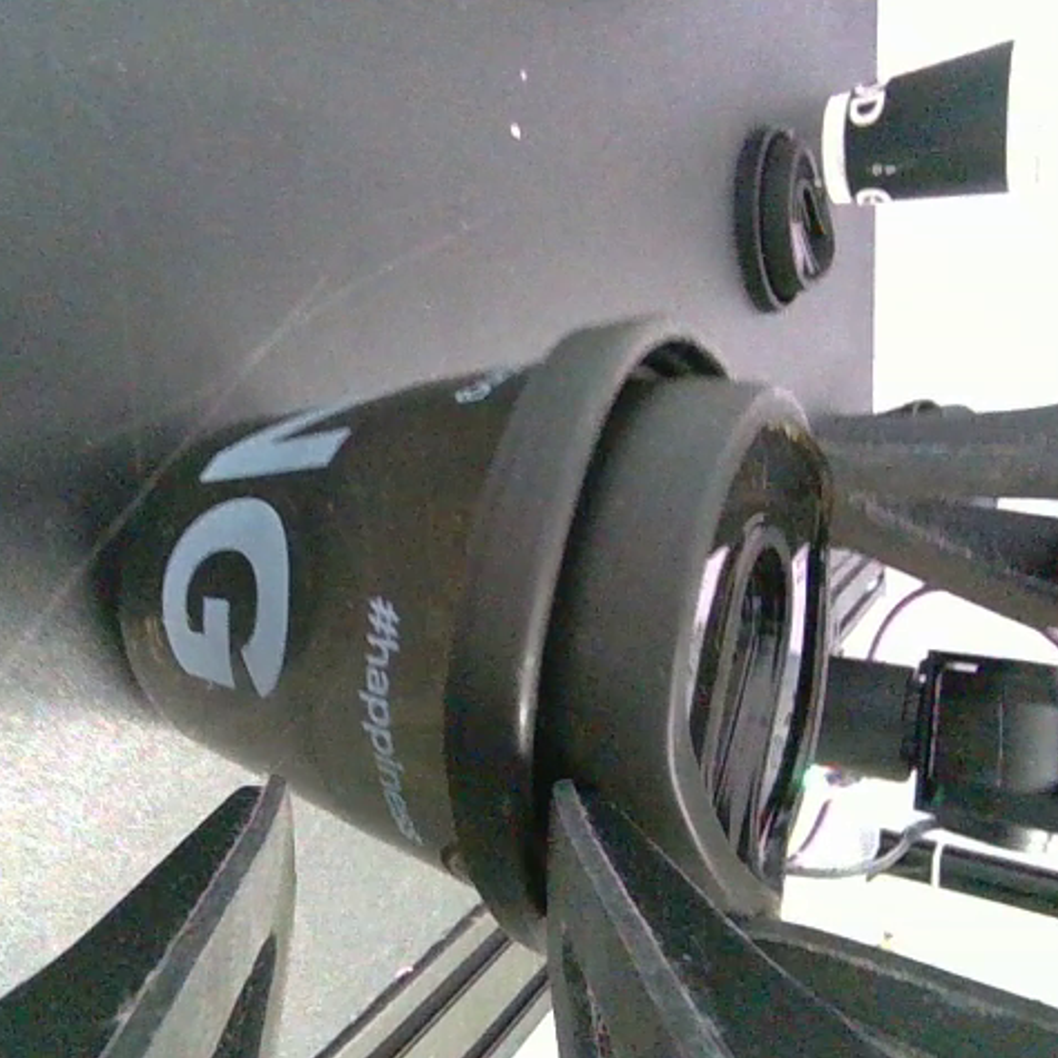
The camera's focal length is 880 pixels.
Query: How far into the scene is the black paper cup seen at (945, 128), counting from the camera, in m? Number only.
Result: 0.471
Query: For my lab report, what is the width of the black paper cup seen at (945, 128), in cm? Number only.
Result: 7.0
